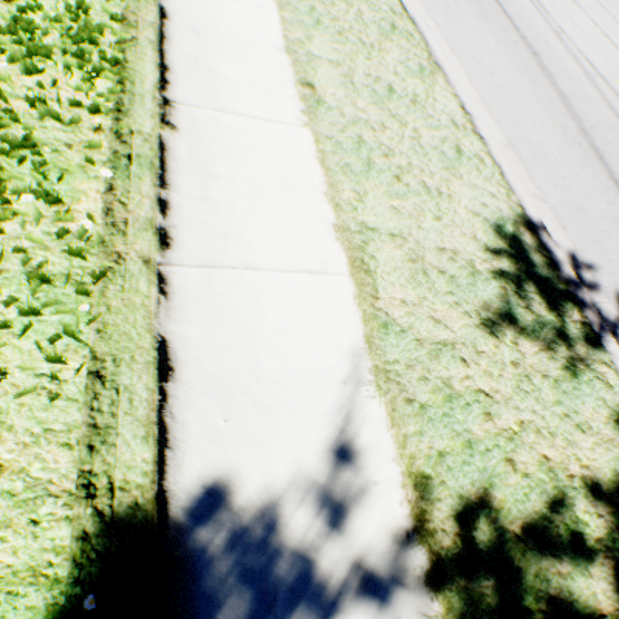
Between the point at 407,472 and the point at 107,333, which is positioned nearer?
the point at 407,472

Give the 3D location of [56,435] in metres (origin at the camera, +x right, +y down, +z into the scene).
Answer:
(-1.14, 0.59, 2.39)

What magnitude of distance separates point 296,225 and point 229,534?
2.20 meters

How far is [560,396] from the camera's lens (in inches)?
121

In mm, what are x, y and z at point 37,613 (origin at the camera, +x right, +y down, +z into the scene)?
(-1018, 1159, 1903)

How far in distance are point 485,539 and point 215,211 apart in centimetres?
265

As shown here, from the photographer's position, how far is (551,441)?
2802mm

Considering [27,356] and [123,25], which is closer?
[27,356]

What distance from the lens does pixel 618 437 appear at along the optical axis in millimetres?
2937

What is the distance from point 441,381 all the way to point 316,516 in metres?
1.18

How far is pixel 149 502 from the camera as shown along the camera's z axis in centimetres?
215

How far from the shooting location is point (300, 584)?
6.64 ft

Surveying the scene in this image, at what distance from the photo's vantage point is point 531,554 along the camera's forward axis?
2.28m

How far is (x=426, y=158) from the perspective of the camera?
4.74m

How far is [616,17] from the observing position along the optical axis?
1163 centimetres

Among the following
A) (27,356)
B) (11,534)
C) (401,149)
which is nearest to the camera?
(11,534)

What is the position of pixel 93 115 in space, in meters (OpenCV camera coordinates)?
(-1.54, -1.38, 4.11)

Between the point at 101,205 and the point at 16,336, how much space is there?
112cm

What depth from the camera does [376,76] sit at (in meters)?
5.63

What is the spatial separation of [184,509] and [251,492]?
292 millimetres

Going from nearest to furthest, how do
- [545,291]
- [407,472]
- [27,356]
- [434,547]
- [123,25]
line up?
[434,547], [407,472], [27,356], [545,291], [123,25]

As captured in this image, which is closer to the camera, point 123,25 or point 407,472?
point 407,472

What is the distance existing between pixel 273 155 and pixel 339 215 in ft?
2.56
